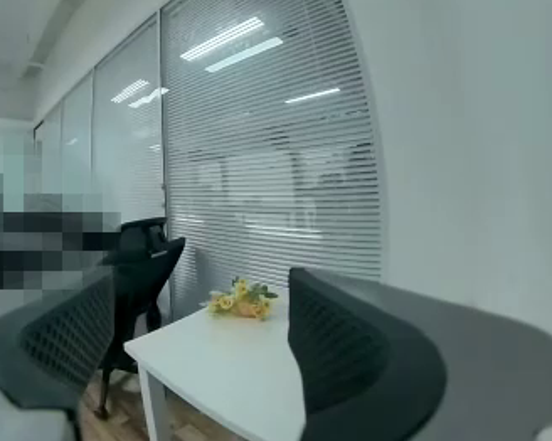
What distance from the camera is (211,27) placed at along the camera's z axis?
42.46 inches

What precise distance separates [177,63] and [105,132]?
1038mm

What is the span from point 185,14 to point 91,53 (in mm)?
1510

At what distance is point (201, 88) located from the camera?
3.885 feet

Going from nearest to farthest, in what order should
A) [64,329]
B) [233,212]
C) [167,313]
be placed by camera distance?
[64,329]
[233,212]
[167,313]

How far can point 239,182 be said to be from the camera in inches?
46.26

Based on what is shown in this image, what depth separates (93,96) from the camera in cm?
179.6

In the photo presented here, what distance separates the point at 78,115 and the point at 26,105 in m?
2.987

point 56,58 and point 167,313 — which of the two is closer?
point 167,313

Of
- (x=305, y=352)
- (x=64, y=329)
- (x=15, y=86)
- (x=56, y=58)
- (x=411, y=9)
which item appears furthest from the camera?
(x=15, y=86)

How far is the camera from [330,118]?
0.937 m

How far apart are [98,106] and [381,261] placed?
94.17 inches

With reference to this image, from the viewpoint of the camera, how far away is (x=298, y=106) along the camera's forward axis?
3.211ft

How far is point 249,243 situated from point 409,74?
0.921m

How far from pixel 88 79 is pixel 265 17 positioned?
2.129m

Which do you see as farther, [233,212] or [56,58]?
[56,58]

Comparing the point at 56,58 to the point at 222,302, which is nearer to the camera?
the point at 222,302

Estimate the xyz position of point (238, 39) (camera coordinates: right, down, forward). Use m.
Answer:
(-0.140, -0.867, 1.028)

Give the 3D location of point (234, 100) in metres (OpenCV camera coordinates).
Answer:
(-0.175, -0.561, 1.104)

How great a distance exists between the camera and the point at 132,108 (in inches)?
59.02

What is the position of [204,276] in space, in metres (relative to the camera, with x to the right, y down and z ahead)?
(-0.369, 0.315, 1.378)

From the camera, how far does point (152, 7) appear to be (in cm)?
122.4

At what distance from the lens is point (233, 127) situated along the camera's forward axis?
3.728ft
